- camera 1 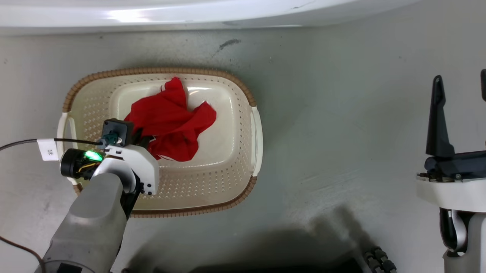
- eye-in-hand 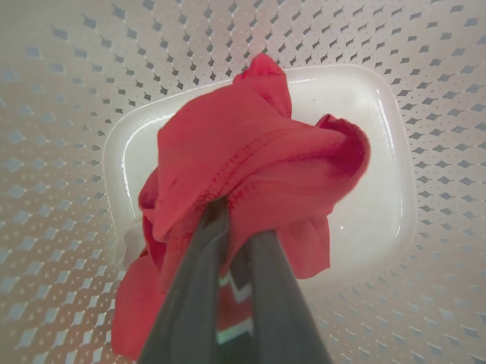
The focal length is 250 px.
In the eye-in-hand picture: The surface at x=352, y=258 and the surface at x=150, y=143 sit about 21.1 cm from each other.
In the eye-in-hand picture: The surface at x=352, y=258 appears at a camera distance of 23.9 cm.
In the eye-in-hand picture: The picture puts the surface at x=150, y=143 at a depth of 21.0 cm.
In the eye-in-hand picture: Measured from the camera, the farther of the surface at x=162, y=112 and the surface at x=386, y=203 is the surface at x=386, y=203.
